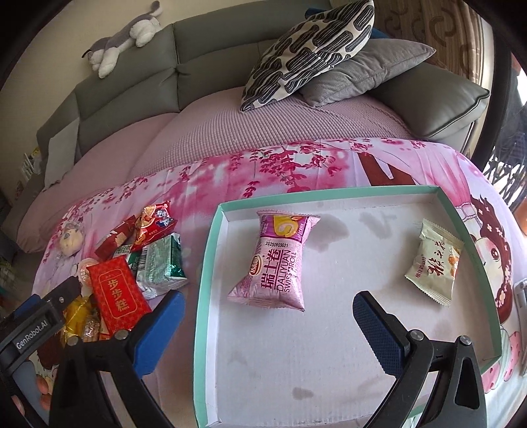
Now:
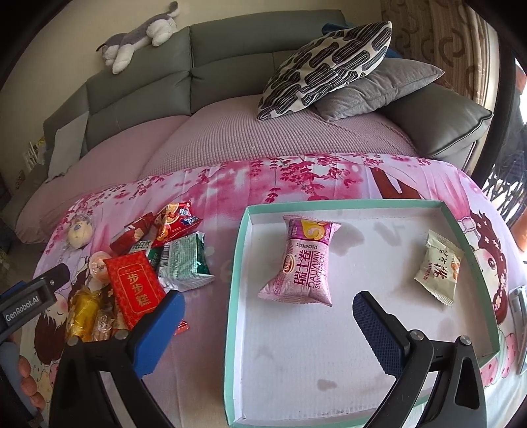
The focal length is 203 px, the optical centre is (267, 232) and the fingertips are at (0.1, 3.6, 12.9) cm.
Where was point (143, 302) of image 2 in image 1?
[122, 307]
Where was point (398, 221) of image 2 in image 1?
[388, 210]
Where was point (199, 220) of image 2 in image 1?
[174, 221]
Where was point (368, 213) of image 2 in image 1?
[354, 203]
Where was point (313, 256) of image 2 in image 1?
[283, 256]
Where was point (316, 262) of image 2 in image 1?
[285, 263]
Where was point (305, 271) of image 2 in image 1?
[273, 273]
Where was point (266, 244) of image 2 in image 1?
[241, 243]
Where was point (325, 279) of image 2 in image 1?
[297, 280]
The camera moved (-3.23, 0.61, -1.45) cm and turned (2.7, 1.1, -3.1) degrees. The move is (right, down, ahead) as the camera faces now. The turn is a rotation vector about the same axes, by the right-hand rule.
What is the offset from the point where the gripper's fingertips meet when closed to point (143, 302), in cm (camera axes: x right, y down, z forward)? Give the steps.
In image 1: (122, 307)
Lens distortion: too large to triangulate
Depth ~ 16.6 cm
Right of the camera ~ -12.4 cm
Down from the camera ~ 7.0 cm
Offset = (right, down, depth) - fingertips = (-12.4, 7.0, 16.6) - (0.1, 3.6, 12.9) = (-12.5, 3.4, 3.7) cm
If I closed now, would that point be between the fingertips? no
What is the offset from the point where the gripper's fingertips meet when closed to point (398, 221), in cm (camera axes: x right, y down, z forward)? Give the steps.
In image 1: (388, 210)
Lens distortion: too large to triangulate
Depth ~ 23.3 cm
Right of the camera ~ 17.7 cm
Down from the camera ~ -1.4 cm
Offset = (right, down, depth) - fingertips = (17.7, -1.4, 23.3) - (0.1, 3.6, 12.9) = (17.6, -5.0, 10.4) cm
If I closed now, would that point be between the fingertips? no
